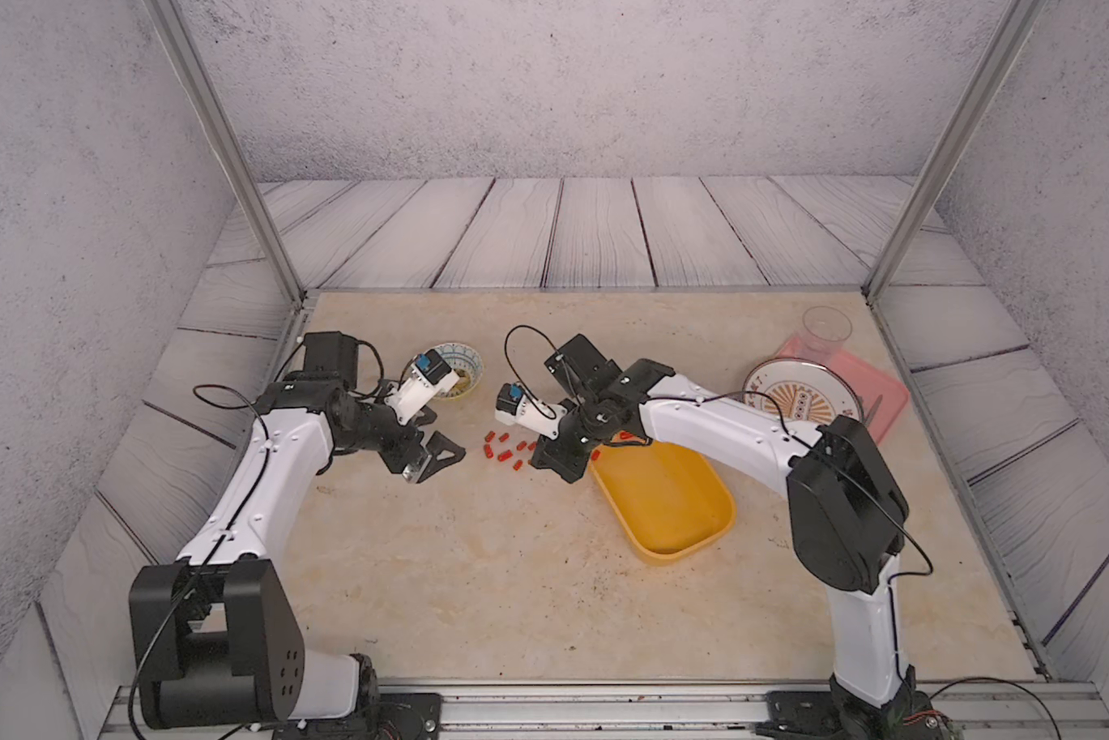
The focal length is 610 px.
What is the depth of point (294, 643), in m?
0.461
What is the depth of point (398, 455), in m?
0.737
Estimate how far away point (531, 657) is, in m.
0.804
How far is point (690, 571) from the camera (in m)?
0.875
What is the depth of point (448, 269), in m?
1.237
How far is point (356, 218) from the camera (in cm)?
114.5
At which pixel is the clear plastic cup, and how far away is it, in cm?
(827, 331), 110.3 cm
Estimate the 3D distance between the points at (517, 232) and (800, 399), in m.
0.591
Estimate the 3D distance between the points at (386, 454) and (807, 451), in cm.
48.2
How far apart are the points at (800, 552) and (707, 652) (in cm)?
34.3
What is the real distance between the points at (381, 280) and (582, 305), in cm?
41.8
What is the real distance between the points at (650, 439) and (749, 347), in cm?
55.9
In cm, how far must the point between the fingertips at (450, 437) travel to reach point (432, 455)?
9.8
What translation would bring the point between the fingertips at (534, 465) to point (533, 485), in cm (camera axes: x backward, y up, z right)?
-8.7, -4.9, -0.4
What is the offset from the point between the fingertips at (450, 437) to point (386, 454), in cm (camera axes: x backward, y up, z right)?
7.9, -0.8, -6.6
